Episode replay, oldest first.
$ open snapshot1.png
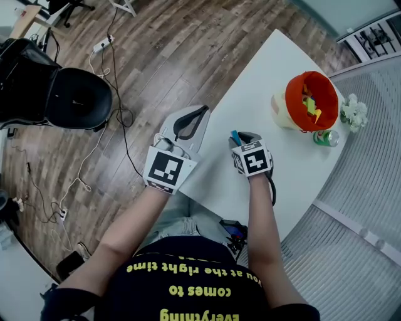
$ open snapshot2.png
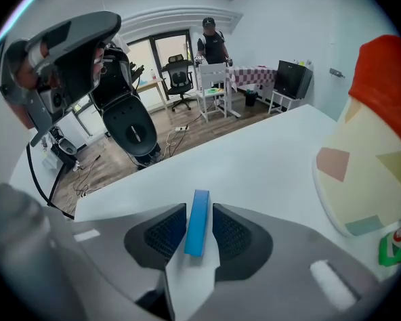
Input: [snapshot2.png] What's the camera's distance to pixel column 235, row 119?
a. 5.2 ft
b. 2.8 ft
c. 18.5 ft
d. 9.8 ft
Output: a.
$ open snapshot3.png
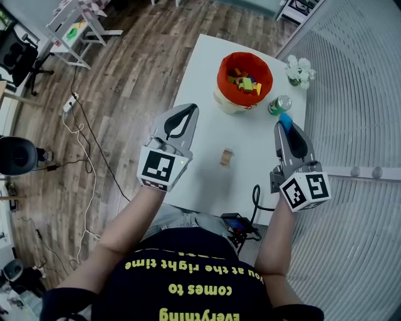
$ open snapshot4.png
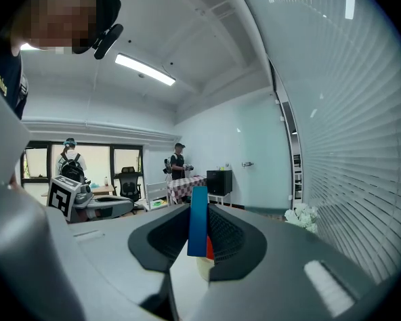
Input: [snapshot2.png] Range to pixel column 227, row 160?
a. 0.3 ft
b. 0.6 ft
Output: b.
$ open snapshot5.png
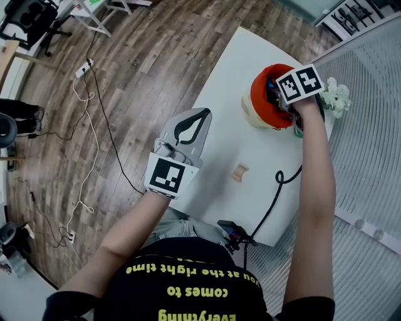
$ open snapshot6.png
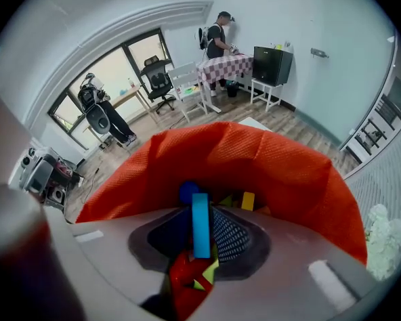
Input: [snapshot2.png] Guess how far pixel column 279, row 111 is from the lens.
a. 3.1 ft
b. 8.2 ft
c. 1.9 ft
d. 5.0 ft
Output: d.
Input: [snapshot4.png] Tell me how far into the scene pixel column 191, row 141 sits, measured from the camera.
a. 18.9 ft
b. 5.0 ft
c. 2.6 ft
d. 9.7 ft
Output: d.
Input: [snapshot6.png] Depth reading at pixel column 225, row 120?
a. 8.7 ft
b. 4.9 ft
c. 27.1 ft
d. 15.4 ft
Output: b.
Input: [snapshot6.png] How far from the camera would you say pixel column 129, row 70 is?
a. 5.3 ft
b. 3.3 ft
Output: a.
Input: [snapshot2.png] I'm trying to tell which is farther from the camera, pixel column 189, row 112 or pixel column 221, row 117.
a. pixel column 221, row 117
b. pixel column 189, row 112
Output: b.
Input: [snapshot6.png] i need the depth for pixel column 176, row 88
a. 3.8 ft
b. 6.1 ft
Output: a.
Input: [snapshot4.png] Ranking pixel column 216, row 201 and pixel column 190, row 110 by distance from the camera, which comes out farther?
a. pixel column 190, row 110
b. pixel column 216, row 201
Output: a.
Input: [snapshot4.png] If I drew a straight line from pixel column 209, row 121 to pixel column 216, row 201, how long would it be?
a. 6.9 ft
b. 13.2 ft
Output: a.
